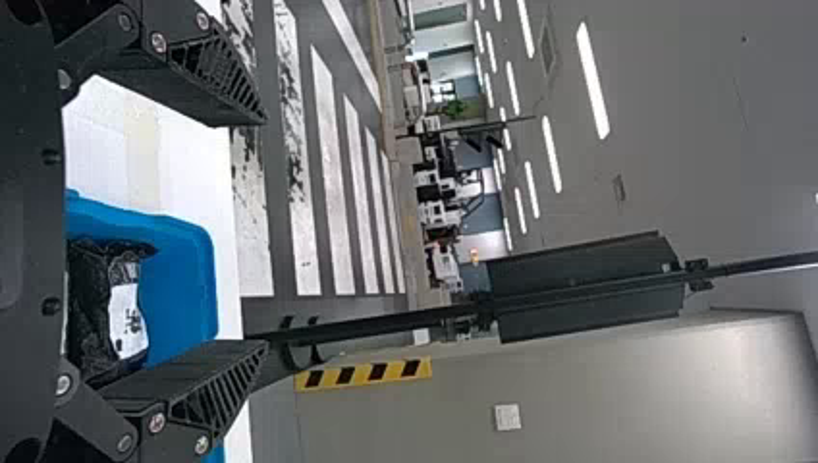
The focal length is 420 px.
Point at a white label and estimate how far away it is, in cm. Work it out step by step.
Pixel: (128, 332)
Opposite edges: (122, 287), (131, 356)
Size in pixels = √((131 - 122)² + (356 - 287)²) = 70 px
True size ≈ 6.4 cm
Depth = focal length · true size / size in pixels = 420 · 6.4 / 70 = 38.4 cm
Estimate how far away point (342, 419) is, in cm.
230.0
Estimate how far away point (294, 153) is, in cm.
293.9
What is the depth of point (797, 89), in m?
1.899
